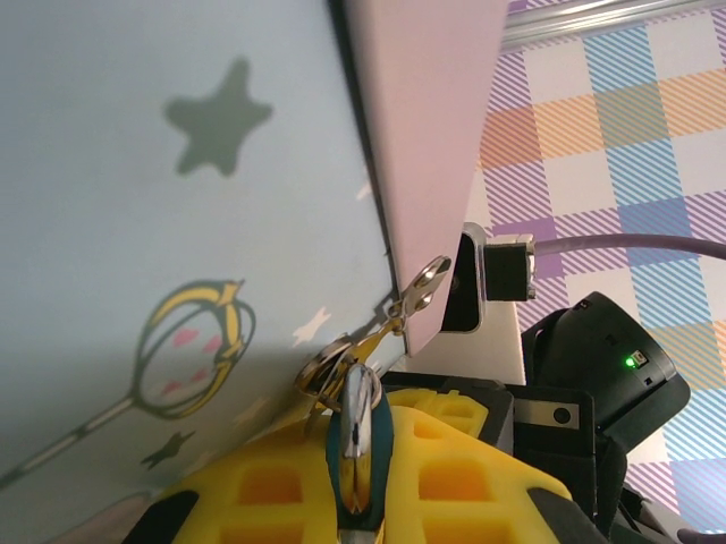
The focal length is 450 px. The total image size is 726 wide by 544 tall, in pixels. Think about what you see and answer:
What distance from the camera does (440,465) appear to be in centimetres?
7.5

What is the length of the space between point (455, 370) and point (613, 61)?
2.229 ft

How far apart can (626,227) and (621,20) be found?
1.005ft

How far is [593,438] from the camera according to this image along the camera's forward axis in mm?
165

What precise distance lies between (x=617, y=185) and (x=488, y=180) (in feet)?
0.59

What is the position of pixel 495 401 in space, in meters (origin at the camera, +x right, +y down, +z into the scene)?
(0.047, 0.043, 0.149)

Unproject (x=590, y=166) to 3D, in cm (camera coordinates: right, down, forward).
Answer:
(34.2, -15.7, 64.7)

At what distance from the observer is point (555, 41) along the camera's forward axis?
2.212 feet

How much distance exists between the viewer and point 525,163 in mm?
664

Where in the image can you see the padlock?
[360, 426]

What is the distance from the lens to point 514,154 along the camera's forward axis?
66.9cm

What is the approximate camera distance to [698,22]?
2.107 feet

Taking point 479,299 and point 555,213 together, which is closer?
point 479,299

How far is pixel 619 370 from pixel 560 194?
1.608 ft

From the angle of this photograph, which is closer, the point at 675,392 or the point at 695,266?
the point at 675,392

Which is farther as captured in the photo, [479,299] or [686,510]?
[686,510]

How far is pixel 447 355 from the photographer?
0.19 m

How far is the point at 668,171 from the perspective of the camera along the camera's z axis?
2.054 ft
